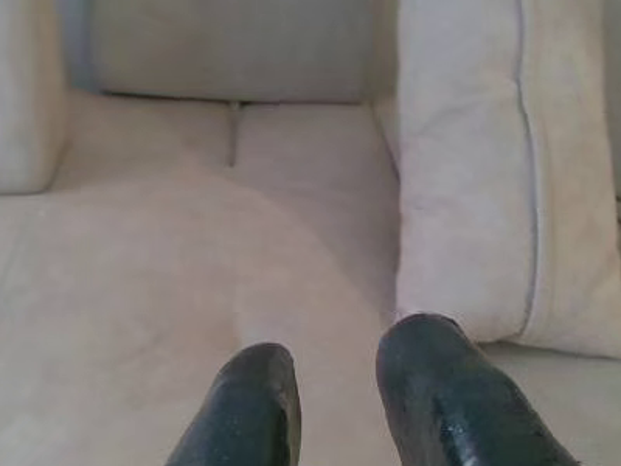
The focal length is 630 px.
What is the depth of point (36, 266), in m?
0.77
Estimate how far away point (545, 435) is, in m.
0.07
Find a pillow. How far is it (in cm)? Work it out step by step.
Pixel: (508, 239)
Edge pixels: (401, 160), (609, 160)
Span in the image = 609 - 401 = 208 px
Real span ~ 24.2 cm
Distance = focal length * real span / span in the image = 630 * 24.2 / 208 = 73.3 cm
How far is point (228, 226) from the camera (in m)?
0.86
